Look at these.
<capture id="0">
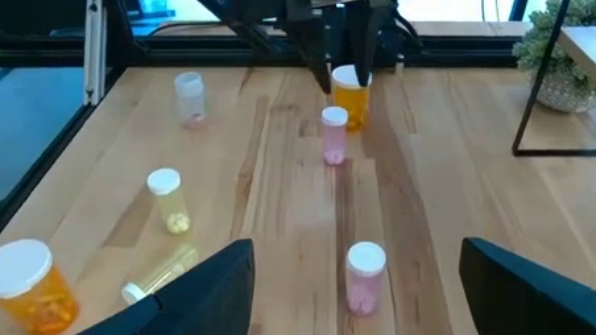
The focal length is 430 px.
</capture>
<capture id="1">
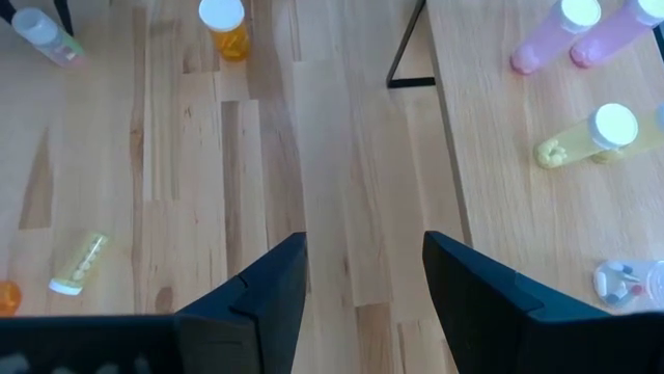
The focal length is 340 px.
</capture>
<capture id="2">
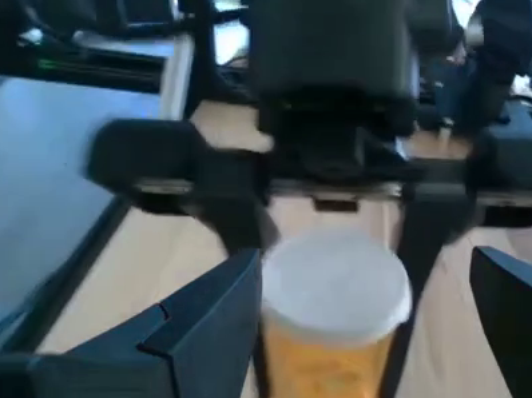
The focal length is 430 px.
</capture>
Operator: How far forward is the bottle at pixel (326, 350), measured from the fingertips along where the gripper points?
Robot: 0.6 cm
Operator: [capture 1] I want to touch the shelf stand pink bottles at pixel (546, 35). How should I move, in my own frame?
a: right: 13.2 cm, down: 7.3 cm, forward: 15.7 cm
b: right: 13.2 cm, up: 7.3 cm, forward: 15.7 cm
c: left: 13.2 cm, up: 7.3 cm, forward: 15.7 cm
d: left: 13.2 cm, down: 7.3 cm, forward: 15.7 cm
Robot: b
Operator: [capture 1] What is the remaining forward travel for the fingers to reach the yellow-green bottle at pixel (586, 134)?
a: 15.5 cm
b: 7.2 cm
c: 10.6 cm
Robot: c
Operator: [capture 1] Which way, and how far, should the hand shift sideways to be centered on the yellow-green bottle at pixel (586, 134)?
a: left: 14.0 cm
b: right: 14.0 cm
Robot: b
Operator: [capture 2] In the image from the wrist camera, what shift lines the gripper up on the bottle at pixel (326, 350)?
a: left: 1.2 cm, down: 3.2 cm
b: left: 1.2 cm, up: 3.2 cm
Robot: a
